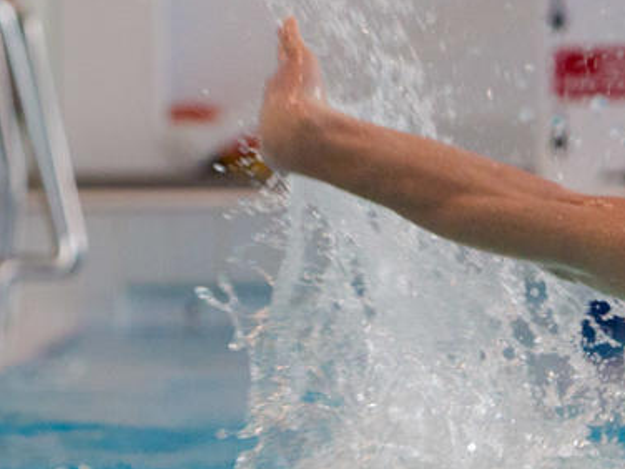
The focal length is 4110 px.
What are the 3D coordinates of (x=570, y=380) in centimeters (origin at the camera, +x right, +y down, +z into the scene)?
(43, 24, 679)

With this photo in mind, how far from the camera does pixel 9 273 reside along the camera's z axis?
13.6 m

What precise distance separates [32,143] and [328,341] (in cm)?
682

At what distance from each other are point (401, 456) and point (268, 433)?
273 mm

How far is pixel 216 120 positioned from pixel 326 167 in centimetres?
1470

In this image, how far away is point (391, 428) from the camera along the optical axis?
6.30 meters

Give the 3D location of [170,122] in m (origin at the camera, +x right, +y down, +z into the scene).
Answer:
(-0.66, -0.53, 19.42)

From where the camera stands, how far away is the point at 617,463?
237 inches

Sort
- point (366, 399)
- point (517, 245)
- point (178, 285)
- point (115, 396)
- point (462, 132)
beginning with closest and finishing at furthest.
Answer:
1. point (517, 245)
2. point (366, 399)
3. point (115, 396)
4. point (462, 132)
5. point (178, 285)

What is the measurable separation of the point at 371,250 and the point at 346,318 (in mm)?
129

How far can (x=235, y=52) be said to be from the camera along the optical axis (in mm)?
20198

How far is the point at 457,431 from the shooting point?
6298 mm

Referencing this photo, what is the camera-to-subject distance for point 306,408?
6219 millimetres

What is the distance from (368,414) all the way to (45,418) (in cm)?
320

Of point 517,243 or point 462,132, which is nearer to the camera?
point 517,243

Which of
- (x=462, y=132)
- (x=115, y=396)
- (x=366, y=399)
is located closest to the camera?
(x=366, y=399)

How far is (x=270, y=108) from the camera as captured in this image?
4.72m

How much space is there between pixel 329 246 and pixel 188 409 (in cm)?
360

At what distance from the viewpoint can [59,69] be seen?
65.0 ft

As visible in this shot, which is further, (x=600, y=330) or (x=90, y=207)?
(x=90, y=207)

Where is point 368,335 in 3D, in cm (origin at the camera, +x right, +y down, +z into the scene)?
(9, 16, 642)

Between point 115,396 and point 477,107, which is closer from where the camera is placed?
point 115,396

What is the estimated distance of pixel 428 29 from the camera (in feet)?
60.9
